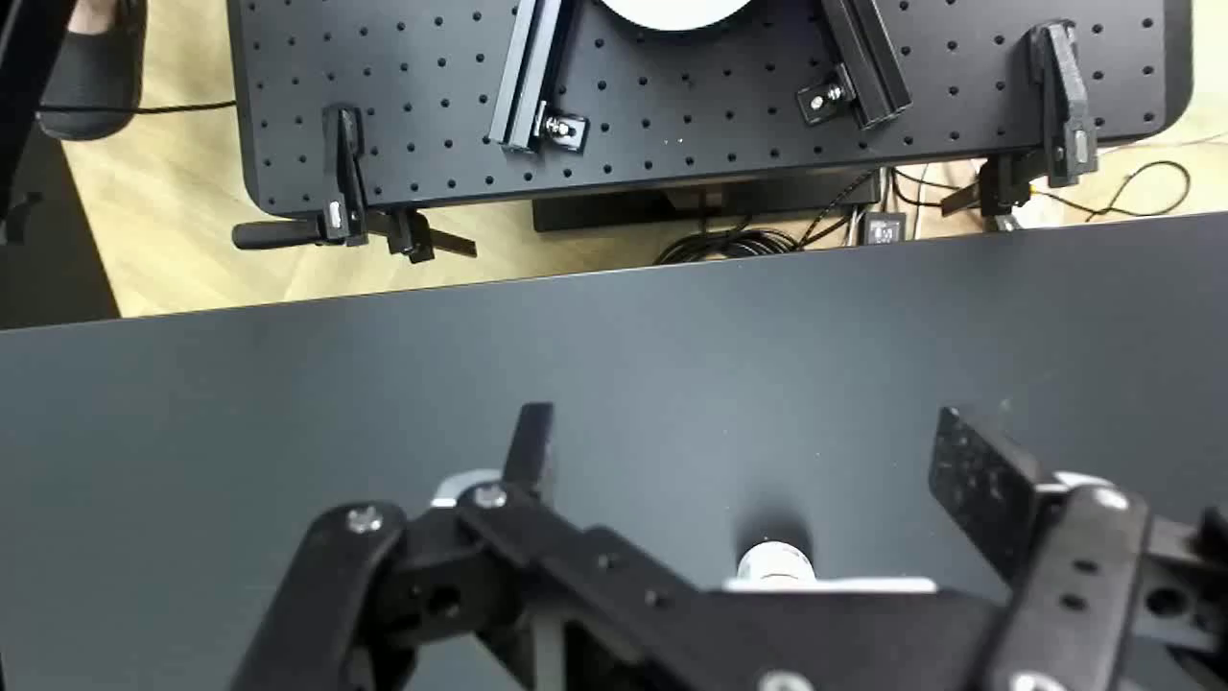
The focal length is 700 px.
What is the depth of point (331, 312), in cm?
56.3
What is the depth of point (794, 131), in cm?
49.4
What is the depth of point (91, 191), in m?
1.430
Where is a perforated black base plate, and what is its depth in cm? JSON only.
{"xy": [653, 125], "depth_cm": 50.8}
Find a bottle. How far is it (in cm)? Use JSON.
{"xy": [776, 559], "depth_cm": 49.1}
